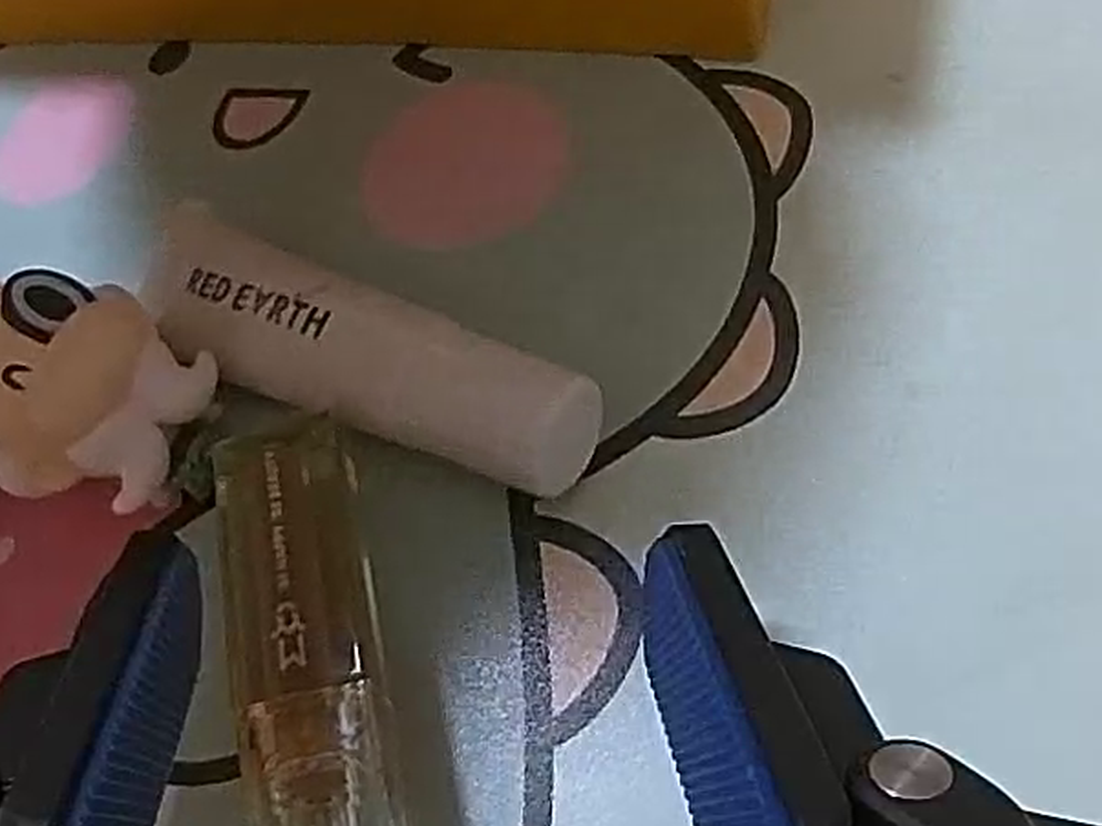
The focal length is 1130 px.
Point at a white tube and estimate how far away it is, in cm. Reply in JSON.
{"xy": [293, 331], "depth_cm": 15.9}
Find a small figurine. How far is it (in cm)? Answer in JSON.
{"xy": [79, 390], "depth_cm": 14.9}
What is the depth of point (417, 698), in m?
0.14
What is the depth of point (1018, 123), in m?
0.16
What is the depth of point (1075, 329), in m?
0.14
